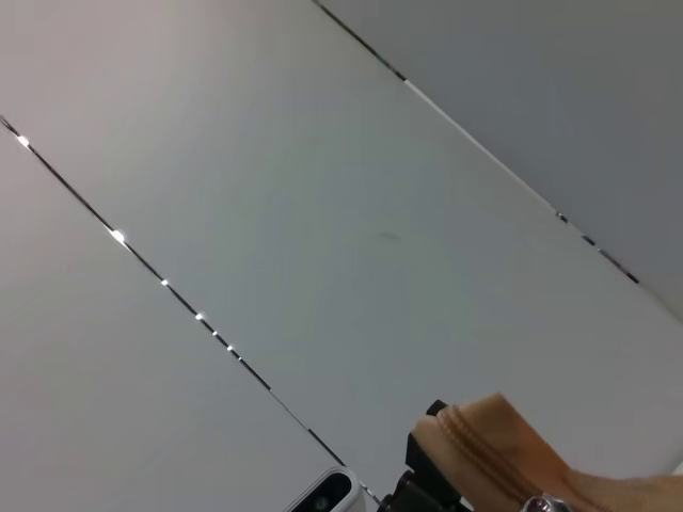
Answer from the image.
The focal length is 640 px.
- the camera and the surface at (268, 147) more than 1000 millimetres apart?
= no
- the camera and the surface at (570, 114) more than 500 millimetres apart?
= yes
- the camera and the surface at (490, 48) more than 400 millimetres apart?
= yes
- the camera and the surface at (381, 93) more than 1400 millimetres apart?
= no
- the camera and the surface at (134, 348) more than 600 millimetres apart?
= yes
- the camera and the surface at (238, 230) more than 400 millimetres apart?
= yes
